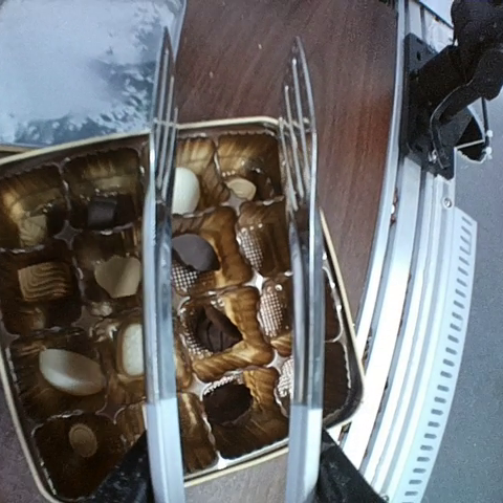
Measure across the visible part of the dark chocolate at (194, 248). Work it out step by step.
Real size ~ 2.1 cm
Edges: (193, 235), (197, 270)
Size in pixels = sqrt((197 - 193)**2 + (270 - 235)**2) = 35 px
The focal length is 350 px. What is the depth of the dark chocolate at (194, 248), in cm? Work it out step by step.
Distance = focal length * real size / size in pixels = 350 * 2.1 / 35 = 21.0 cm
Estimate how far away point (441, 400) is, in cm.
25.7
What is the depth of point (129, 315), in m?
0.19
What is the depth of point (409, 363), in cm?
25.5
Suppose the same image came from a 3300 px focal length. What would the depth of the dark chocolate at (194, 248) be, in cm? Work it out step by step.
Distance = focal length * real size / size in pixels = 3300 * 2.1 / 35 = 198.0 cm
